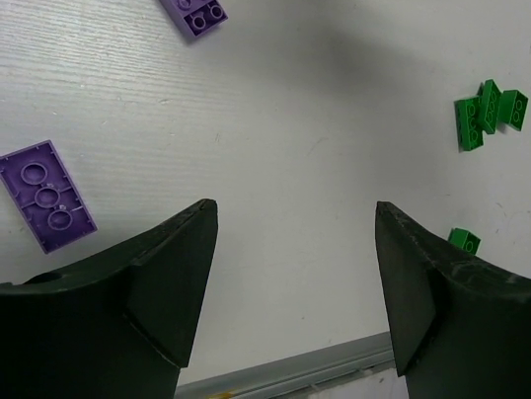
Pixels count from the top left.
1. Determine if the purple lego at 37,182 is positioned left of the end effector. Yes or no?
yes
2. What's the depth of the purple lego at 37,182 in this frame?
9.1 inches
